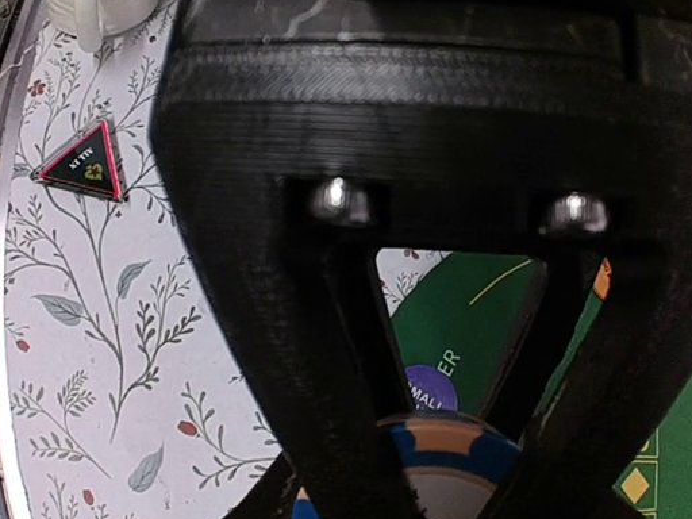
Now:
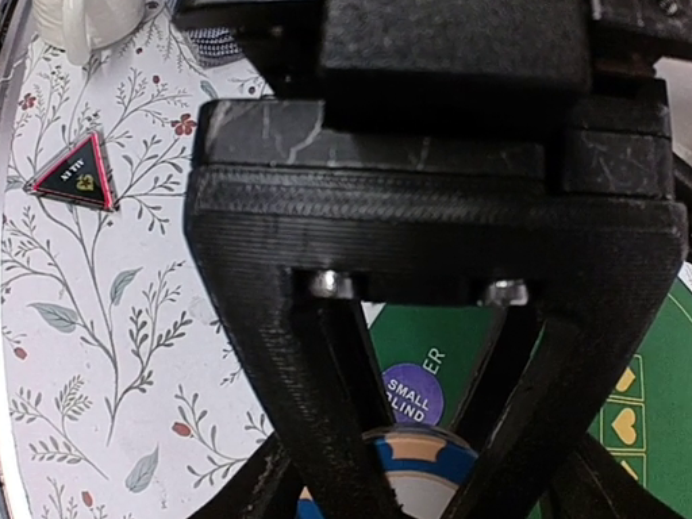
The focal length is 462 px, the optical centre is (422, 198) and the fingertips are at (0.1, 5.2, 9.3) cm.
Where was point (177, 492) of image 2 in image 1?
[182, 493]
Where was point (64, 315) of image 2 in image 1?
[68, 308]
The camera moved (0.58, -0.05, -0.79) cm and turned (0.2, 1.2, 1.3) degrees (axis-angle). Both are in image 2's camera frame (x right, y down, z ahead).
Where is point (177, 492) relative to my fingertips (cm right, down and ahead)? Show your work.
Match in image 1: (182, 493)
Lens distortion: significant, but it mostly cancels in the depth
Without the rotation = (182, 493) rotated by (-0.2, -1.2, -1.3) degrees = (176, 504)
Shift in y = 504 − 492 = 12 px
Pixels from centre = 504 − 198 = 306 px
Depth = (focal length × move down − pixels from centre × move ahead) / shift = (462 × (-0.05) − 306 × (-0.79)) / 12 = (-23.1 − (-241.74)) / 12 = 218.64 / 12 = 18.2 cm
Right of the camera ≈ -12.7 cm
Down from the camera ≈ 15.2 cm
Offset = (right, down, depth) − fingertips = (-12.7, 15.2, 18.2) − (0.1, 5.2, 9.3) = (-12.8, 10.0, 8.9) cm
Would the fingertips close on that exact spot? no
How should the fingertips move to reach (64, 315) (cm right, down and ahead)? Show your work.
Match in image 1: (68, 308)
Lens distortion: too large to triangulate
Estimated depth ≈ 20.1 cm
Right of the camera ≈ -20.4 cm
Down from the camera ≈ 6.6 cm
Offset = (right, down, depth) − fingertips = (-20.4, 6.6, 20.1) − (0.1, 5.2, 9.3) = (-20.5, 1.4, 10.8) cm
Would the fingertips close on that exact spot? no
